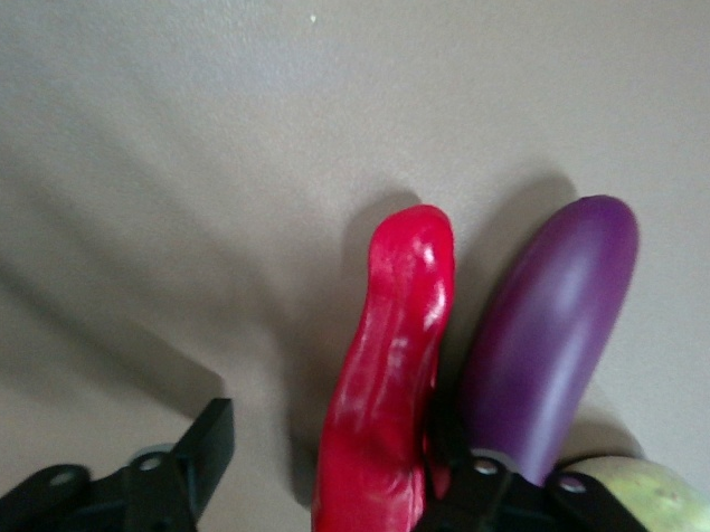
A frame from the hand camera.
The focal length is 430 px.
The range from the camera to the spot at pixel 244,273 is 14.5 centimeters.
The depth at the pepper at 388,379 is 13.0 centimeters.
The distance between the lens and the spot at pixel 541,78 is 14.4 centimeters.
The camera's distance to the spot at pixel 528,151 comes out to 14.9 centimeters.
